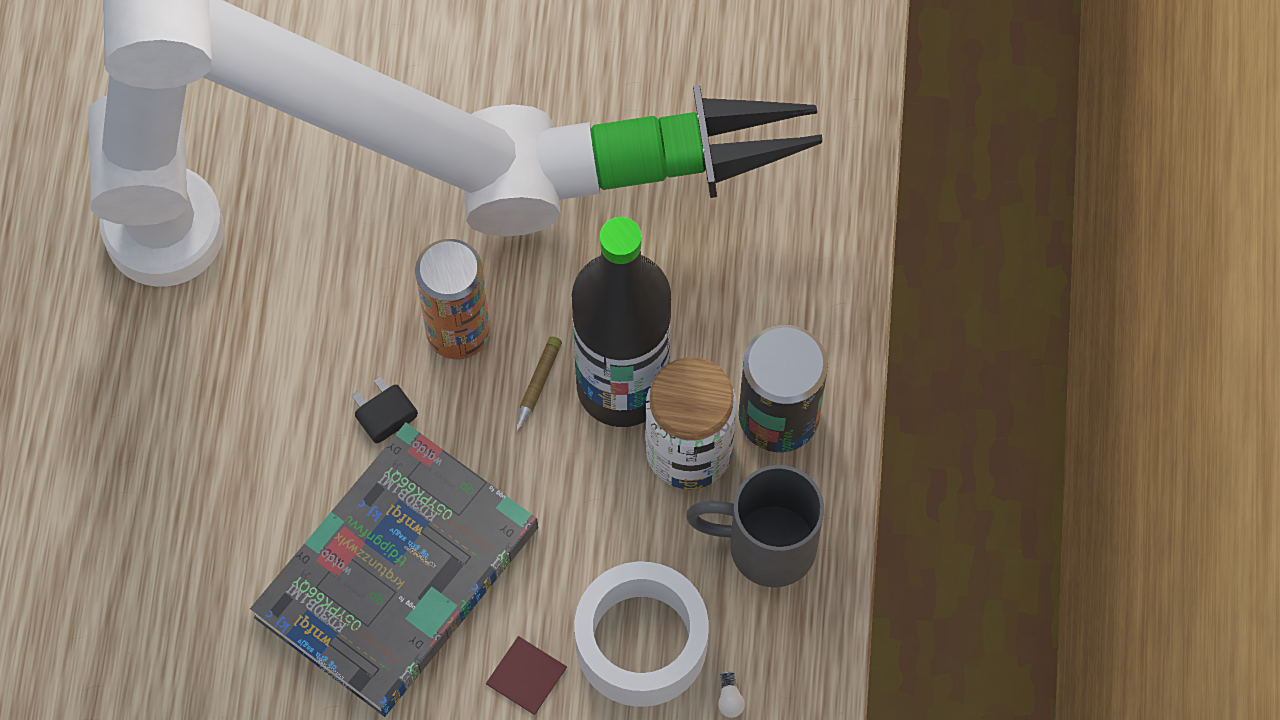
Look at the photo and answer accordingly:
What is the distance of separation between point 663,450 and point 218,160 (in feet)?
1.57

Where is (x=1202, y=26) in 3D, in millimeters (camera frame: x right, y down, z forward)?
(482, -286, 2538)

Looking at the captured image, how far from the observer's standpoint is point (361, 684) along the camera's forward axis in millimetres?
2313

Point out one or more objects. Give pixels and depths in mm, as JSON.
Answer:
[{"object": "charger", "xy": [384, 411], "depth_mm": 2400}, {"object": "tile", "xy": [526, 675], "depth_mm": 2338}]

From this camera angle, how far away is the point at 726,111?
239.8cm

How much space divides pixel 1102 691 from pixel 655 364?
29.23 inches

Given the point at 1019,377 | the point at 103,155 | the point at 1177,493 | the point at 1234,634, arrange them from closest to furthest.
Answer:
the point at 1234,634 < the point at 103,155 < the point at 1177,493 < the point at 1019,377

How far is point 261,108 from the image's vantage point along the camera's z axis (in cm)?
252.3

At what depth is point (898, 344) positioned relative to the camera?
10.999 ft

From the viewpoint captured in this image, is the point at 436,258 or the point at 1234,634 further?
the point at 436,258

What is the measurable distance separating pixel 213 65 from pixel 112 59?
0.08 metres

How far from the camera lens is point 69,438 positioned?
2414 mm

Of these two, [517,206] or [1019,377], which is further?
[1019,377]

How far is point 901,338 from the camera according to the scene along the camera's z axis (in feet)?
11.01

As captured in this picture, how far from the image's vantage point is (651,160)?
2.38 meters

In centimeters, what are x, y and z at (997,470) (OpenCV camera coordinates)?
(39.8, 12.3, 329.8)

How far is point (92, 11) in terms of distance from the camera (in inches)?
100.64

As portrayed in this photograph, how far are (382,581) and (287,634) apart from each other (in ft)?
0.28
